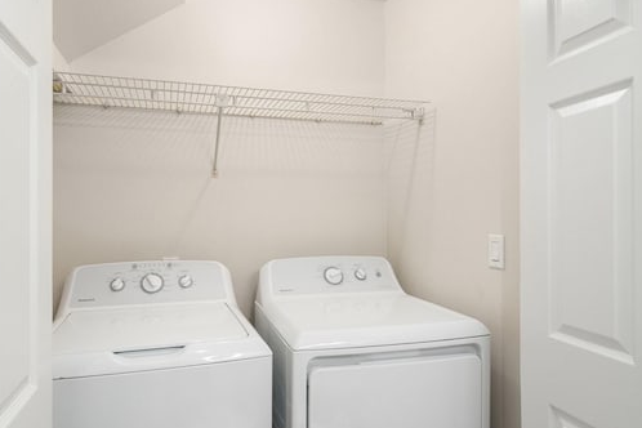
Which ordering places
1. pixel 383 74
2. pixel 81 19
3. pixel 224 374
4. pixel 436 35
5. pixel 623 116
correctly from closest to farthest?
1. pixel 623 116
2. pixel 224 374
3. pixel 81 19
4. pixel 436 35
5. pixel 383 74

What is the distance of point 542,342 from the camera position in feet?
3.83

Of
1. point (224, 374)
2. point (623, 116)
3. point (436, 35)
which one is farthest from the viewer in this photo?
point (436, 35)

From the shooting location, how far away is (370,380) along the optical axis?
135cm

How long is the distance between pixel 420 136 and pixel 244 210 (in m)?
0.98

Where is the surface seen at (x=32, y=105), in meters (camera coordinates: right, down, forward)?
(-0.60, -0.22, 0.79)

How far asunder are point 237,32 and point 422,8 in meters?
0.94

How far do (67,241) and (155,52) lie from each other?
1.02 meters

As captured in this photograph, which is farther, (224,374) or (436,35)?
(436,35)

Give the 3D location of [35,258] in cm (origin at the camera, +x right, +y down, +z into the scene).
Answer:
(-59, 9, 79)

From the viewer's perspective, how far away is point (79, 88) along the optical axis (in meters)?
1.82

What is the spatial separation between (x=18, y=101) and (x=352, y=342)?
1.12 meters

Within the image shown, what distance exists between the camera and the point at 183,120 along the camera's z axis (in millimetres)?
2011

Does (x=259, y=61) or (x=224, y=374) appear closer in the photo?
(x=224, y=374)

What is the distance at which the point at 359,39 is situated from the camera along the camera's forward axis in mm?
2368

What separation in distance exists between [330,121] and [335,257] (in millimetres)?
762

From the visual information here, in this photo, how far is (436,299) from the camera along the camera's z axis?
195cm

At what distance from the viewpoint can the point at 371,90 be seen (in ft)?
7.83

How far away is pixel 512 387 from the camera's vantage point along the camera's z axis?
1.54 metres

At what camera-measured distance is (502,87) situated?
1.62 m

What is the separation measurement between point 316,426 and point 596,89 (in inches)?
48.2

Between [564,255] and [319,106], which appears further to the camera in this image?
[319,106]

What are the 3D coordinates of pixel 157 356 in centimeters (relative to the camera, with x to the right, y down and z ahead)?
(-50, 44, 118)
